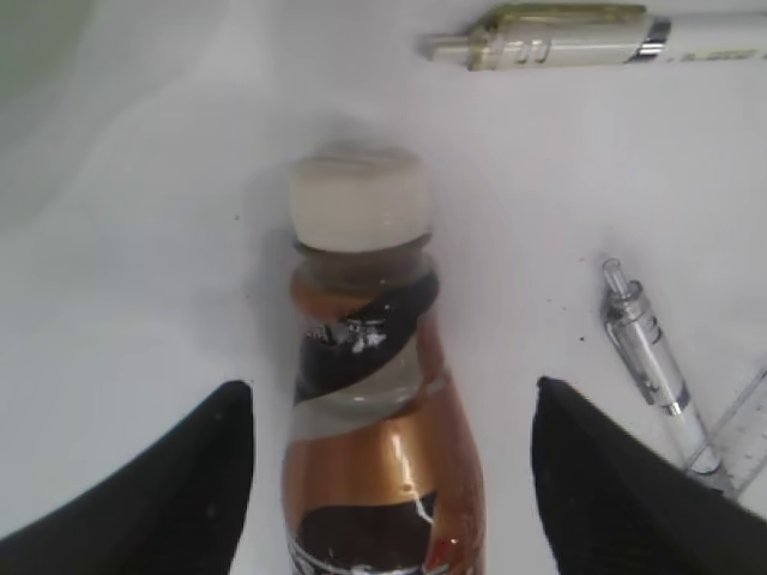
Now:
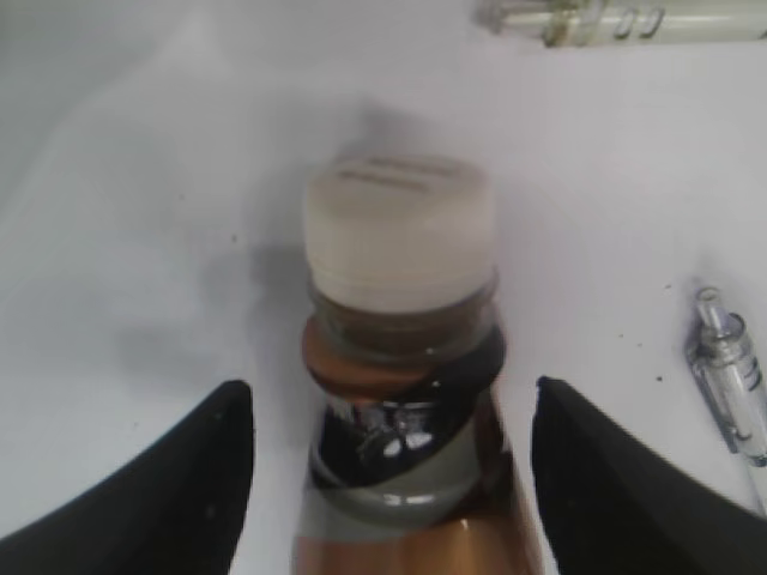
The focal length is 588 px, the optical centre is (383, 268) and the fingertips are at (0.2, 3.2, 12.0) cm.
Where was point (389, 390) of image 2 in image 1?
[351, 309]
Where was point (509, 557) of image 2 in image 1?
[450, 448]
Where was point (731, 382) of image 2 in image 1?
[636, 337]
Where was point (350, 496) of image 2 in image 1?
[327, 399]
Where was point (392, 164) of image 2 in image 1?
[350, 151]
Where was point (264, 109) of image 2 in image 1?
[258, 118]
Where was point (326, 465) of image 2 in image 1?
[308, 381]
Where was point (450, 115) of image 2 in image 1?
[398, 121]
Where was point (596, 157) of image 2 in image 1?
[512, 154]
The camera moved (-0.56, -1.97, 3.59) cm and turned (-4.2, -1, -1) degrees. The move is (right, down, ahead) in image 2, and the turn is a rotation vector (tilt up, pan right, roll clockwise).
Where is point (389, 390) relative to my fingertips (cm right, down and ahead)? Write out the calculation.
Match in image 1: (351, 309)
Lens distortion: small
With the camera's turn undone = (351, 309) rotated by (4.2, 1, 1) degrees = (361, 265)
Parallax in y = 265 - 390 = -125 px
Pixels from centre = 265 - 268 = -3 px
Depth = (focal length · move down - pixels from centre · move ahead) / parallax = (588 · (-1.97) - (-3) · 3.59) / (-125) = (-1158.36 - (-10.77)) / (-125) = -1147.59 / (-125) = 9.2 cm
Right of the camera = (x - centre x) · depth / focal length = (389 - 383) · 9.2 / 588 = 0.1 cm
Down from the camera = (y - centre y) · depth / focal length = (390 - 268) · 9.2 / 588 = 1.9 cm
Offset = (right, down, depth) - fingertips = (0.1, 1.9, 9.2) - (0.2, 3.2, 12.0) = (-0.1, -1.3, -2.8) cm
If I closed now, would that point be between the fingertips? no
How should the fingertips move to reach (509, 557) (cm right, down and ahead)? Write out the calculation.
Match in image 1: (450, 448)
Lens distortion: small
With the camera's turn undone = (450, 448) rotated by (4.2, 1, 1) degrees = (456, 403)
Parallax in y = 403 - 557 = -154 px
Pixels from centre = 403 - 268 = 135 px
Depth = (focal length · move down - pixels from centre · move ahead) / parallax = (588 · (-1.97) - 135 · 3.59) / (-154) = (-1158.36 - 484.65) / (-154) = -1643.01 / (-154) = 10.7 cm
Right of the camera = (x - centre x) · depth / focal length = (509 - 383) · 10.7 / 588 = 2.3 cm
Down from the camera = (y - centre y) · depth / focal length = (557 - 268) · 10.7 / 588 = 5.3 cm
Offset = (right, down, depth) - fingertips = (2.3, 5.3, 10.7) - (0.2, 3.2, 12.0) = (2.1, 2.1, -1.3) cm
If I closed now, would that point be between the fingertips? maybe
